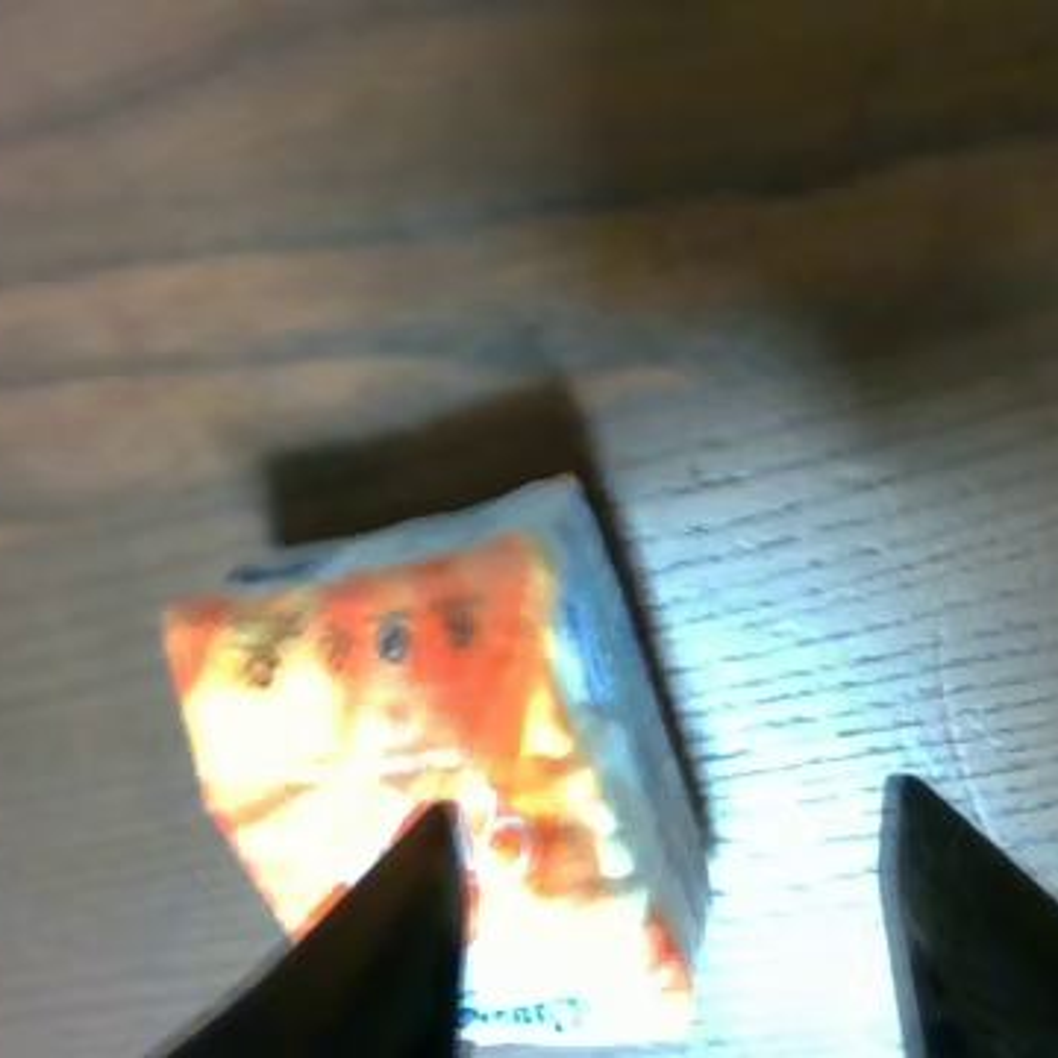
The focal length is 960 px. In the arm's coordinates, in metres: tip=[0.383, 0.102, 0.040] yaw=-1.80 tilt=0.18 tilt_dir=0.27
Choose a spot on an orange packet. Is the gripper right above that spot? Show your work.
Orange packet: at (427, 706)
Where the gripper would land: (682, 672)
Error right in the image ~ -0.028 m
Error up in the image ~ 0.009 m (measured parallel to the ground, though from here the point appears below the landing spot)
Image right, in the arm's axes = (cos(yaw), sin(yaw)) = (cos(-1.80), sin(-1.80)) = (-0.227, -0.974)
Image up, in the arm's axes = (-sin(yaw), cos(yaw)) = (0.974, -0.227)
Move = error right * image right + error up * image up = -0.028 * (-0.227, -0.974) + 0.009 * (0.974, -0.227) = (0.015, 0.025) m
Goal = tip + move = (0.383, 0.102) + (0.015, 0.025) = (0.398, 0.127) m
Length of the move = sqrt(0.015**2 + 0.025**2) = 0.029 m
Lined up (within 0.02 m)? 0.029 >= 0.02, so no
